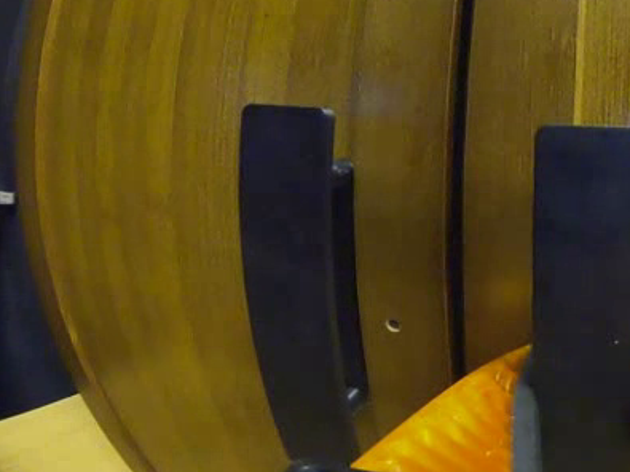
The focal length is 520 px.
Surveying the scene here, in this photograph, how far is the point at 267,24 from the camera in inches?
6.87

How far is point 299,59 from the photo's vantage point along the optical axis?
170 mm

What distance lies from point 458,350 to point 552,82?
0.104 meters

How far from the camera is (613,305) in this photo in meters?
0.095

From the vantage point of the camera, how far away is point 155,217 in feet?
0.722

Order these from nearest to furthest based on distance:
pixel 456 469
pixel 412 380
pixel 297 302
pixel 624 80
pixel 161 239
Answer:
1. pixel 456 469
2. pixel 624 80
3. pixel 297 302
4. pixel 412 380
5. pixel 161 239

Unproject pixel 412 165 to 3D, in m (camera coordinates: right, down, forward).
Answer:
(0.030, -0.025, 0.156)

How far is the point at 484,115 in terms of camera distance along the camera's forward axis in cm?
13.5

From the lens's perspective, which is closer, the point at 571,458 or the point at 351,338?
the point at 571,458

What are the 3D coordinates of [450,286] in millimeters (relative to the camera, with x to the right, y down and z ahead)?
(42, 18, 160)

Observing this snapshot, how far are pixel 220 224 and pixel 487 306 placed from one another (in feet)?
0.348

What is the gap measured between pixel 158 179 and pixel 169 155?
0.014 meters

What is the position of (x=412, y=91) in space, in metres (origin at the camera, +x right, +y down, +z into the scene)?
(0.029, -0.050, 0.151)

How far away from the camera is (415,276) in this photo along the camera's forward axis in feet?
0.541

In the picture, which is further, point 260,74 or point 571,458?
point 260,74

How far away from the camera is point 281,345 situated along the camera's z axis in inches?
6.12

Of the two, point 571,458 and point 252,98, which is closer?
point 571,458

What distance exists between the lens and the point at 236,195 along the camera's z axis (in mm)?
193

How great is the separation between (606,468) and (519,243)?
76 millimetres

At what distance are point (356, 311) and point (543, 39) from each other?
0.389 feet

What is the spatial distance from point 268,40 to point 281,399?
135mm

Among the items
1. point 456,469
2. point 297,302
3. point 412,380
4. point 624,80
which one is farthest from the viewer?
point 412,380

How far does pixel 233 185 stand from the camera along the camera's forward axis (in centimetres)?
19.3
